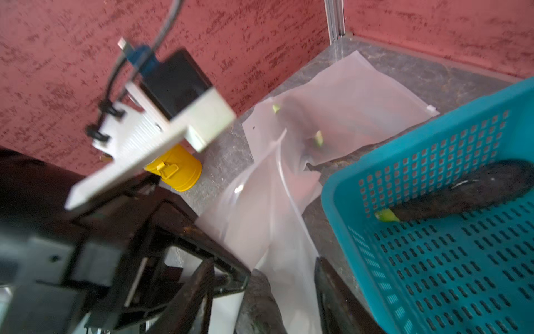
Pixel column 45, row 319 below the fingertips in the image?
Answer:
Yes.
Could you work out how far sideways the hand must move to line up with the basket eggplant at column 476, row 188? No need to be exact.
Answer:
I'd say 10 inches right.
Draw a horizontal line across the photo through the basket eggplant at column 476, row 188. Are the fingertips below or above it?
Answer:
In the photo, the fingertips are below the basket eggplant at column 476, row 188.
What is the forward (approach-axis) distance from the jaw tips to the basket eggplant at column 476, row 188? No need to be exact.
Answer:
5 inches along the approach axis.
